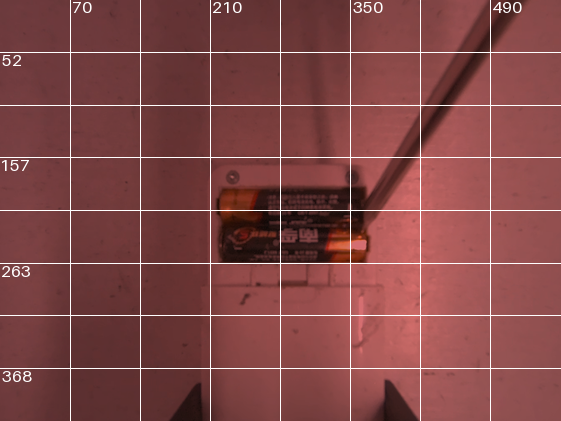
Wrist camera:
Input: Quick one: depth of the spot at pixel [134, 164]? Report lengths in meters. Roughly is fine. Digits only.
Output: 0.10
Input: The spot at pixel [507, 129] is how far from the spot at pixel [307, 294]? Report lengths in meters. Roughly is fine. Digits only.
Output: 0.09
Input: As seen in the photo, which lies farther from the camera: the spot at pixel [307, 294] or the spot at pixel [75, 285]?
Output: spot at pixel [75, 285]
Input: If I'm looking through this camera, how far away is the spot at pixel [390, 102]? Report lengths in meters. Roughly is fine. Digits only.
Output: 0.10
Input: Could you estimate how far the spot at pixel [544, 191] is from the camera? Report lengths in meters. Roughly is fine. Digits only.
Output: 0.10
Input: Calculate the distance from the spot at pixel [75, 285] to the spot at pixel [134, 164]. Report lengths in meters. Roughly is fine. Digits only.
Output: 0.05
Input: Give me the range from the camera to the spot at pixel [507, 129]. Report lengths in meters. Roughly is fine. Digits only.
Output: 0.10
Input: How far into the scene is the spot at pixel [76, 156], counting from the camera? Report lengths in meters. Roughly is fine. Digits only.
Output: 0.10
